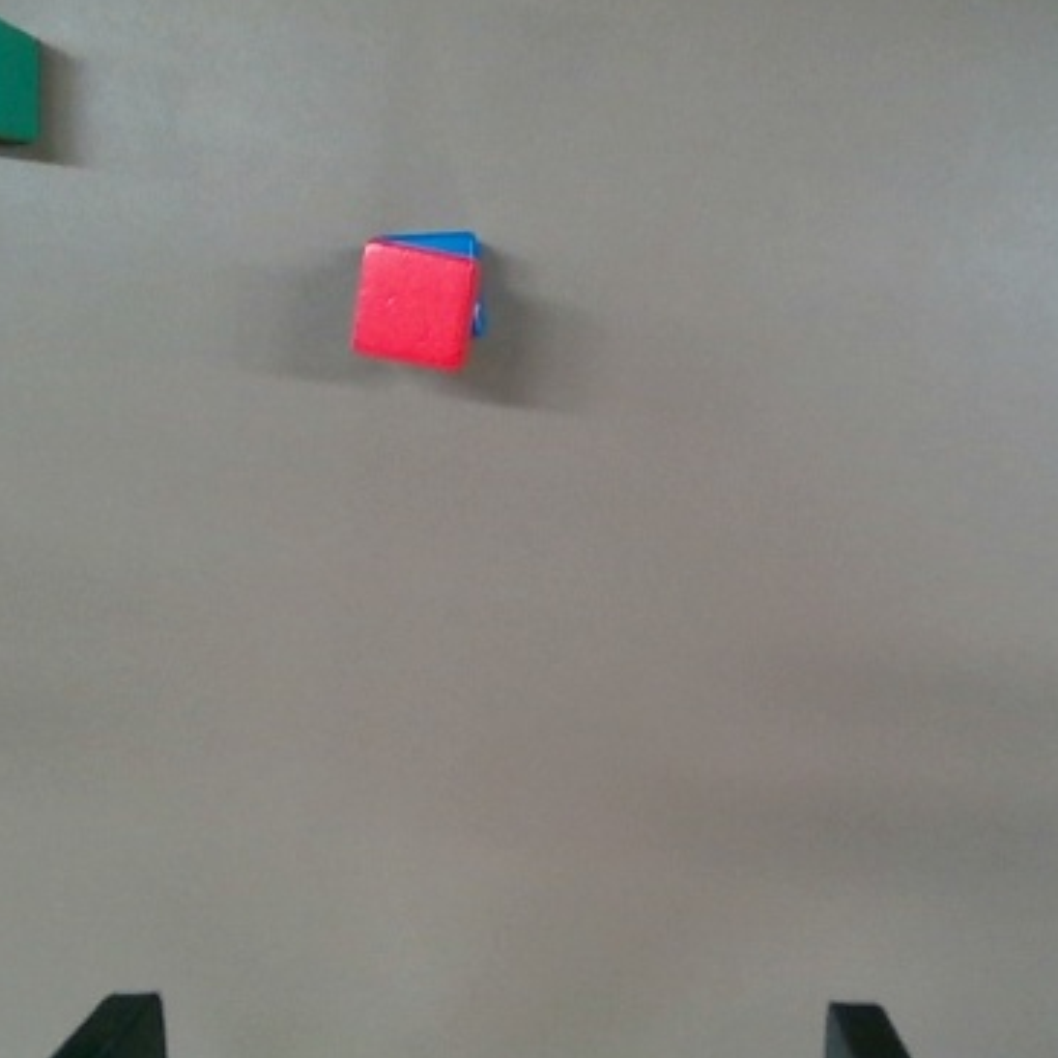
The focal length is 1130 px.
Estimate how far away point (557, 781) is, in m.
0.661
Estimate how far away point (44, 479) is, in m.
0.605
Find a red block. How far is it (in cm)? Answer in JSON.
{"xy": [415, 300], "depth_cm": 49.9}
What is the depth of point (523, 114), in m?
0.563
